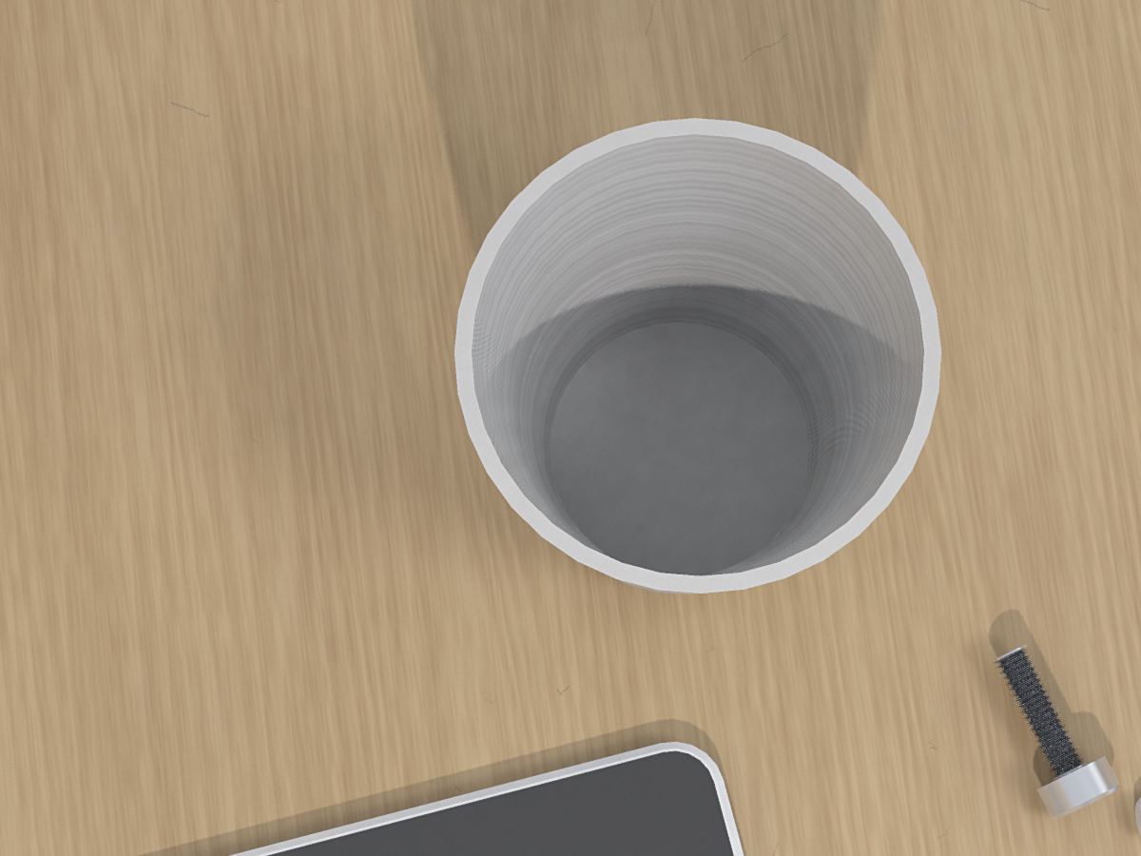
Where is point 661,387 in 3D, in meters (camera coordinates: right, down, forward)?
(0.019, -0.008, 0.582)

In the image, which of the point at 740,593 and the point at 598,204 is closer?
the point at 598,204

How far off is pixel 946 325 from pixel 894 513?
42 millimetres

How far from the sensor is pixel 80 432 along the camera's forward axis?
0.585 metres

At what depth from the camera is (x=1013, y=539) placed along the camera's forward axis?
58.0 centimetres

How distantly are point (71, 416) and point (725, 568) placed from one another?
0.140 metres

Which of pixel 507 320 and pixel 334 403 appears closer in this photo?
pixel 507 320

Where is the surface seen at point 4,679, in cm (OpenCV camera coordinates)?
(-11.7, 5.2, 57.5)

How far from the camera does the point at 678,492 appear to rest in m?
0.578

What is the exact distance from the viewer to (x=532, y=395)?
1.821 feet

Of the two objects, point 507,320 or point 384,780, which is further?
point 384,780

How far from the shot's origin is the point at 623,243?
539 millimetres

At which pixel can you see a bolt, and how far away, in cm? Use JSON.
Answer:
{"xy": [1072, 773], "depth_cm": 55.5}

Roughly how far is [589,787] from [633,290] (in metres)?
0.101

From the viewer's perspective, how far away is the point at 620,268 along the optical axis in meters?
0.550

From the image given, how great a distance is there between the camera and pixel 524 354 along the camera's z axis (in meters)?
0.539

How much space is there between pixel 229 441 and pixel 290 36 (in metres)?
0.090

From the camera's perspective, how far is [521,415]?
0.544m
